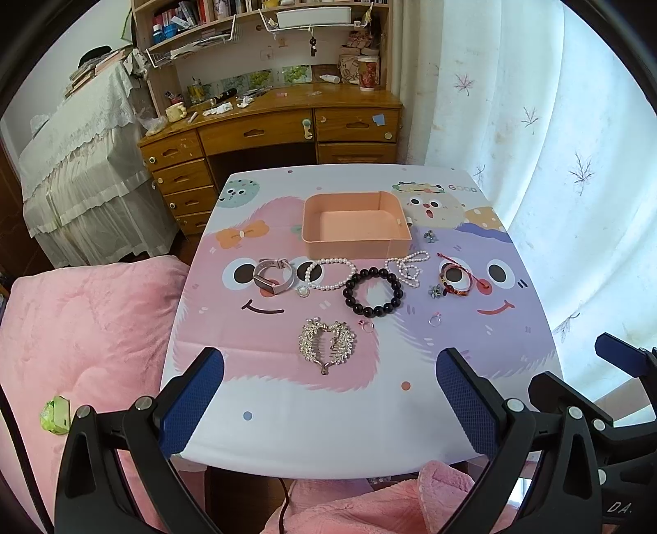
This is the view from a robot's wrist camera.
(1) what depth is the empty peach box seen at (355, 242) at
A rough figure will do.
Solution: About 39 cm from the camera.
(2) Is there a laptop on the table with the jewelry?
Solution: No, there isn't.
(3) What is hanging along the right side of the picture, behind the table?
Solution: It is a pale, light-coloured curtain with a scattered plant-like pattern.
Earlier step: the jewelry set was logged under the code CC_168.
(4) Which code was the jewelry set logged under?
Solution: The jewelry set was logged under the code CC_168.
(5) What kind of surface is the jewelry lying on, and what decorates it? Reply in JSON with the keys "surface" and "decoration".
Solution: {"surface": "table", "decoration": "cartoon faces"}
